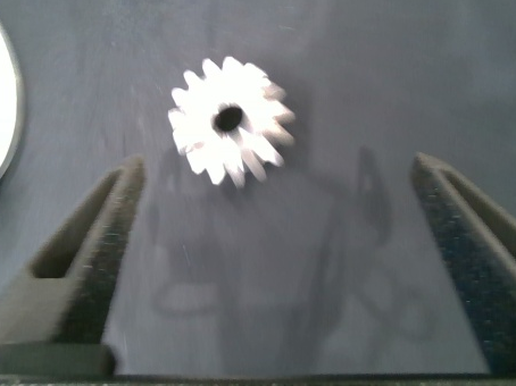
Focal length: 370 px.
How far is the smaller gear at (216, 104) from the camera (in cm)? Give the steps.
Physical size ≈ 5.0 cm
Edges: (189, 70), (263, 162)
Size in pixels = √((263 − 189)² + (162 − 70)²) = 118 px
Depth = focal length × physical size / size in pixels = 370 × 5.0 / 118 = 15.7 cm
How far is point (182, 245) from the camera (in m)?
0.195
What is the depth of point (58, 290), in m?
0.074
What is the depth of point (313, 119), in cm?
17.9
